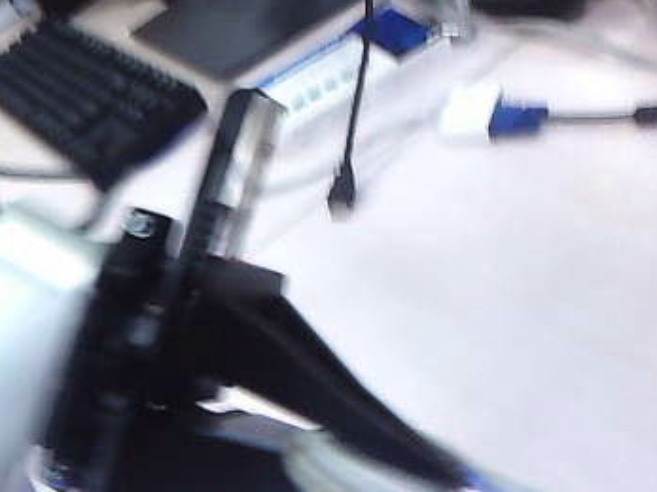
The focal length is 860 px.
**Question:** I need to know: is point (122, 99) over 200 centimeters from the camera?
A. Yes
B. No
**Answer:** B

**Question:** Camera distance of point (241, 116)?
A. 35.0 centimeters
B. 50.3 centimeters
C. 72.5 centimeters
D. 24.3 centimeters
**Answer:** D

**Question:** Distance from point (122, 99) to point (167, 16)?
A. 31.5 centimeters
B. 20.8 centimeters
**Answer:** B

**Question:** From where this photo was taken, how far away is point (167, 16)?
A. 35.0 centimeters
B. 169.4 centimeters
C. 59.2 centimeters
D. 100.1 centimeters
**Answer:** D

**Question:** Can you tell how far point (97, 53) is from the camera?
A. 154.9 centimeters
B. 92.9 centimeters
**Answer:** B

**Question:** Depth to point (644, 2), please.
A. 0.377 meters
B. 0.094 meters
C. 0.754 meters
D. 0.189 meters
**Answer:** C

